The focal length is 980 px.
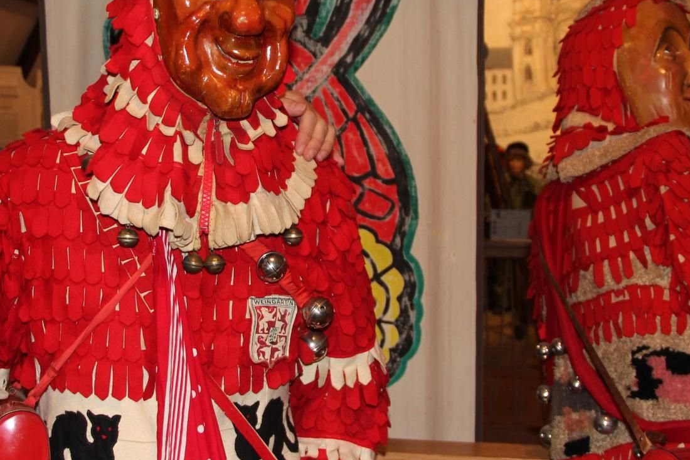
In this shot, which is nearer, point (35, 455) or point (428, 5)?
point (35, 455)

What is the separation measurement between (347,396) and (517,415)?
14.6 feet

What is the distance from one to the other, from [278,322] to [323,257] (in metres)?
0.17

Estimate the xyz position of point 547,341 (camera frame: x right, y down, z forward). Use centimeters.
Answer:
(47, 26, 233)

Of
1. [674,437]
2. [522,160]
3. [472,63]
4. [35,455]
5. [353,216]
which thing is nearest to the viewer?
[35,455]

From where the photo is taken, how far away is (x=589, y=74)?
2.24 meters

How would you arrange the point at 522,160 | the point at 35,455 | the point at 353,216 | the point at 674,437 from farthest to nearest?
the point at 522,160
the point at 674,437
the point at 353,216
the point at 35,455

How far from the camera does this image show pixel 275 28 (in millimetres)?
1458

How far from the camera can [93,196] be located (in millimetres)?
1414

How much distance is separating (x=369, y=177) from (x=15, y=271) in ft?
3.98

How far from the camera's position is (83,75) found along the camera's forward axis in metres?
2.49

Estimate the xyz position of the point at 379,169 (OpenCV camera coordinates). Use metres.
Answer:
(0.09, -0.16, 2.52)

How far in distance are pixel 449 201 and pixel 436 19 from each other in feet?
1.52

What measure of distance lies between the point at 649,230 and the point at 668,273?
0.09m

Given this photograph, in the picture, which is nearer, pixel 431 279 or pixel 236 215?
pixel 236 215

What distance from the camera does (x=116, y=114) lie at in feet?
4.75

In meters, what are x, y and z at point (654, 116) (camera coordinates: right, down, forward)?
(0.67, -0.25, 2.18)

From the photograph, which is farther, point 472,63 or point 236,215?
point 472,63

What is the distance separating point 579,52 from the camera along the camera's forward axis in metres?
2.27

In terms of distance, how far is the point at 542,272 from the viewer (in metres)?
2.37

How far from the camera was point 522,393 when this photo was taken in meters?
6.12

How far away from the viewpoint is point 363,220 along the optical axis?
2558mm

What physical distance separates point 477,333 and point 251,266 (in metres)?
1.17
